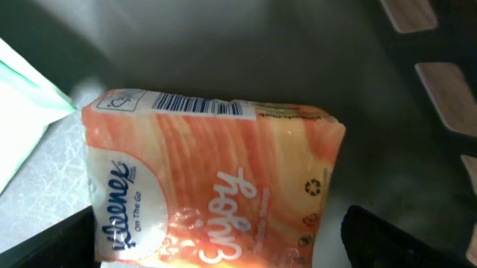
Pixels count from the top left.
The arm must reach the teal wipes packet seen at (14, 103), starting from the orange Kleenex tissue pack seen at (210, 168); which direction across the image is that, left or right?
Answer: Left.
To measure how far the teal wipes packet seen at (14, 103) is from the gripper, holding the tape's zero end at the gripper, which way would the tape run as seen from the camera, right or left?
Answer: Left.
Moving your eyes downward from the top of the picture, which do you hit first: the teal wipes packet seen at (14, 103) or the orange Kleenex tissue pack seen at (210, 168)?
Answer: The teal wipes packet.
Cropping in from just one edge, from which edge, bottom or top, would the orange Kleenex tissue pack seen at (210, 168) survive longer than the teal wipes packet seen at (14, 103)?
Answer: Top.
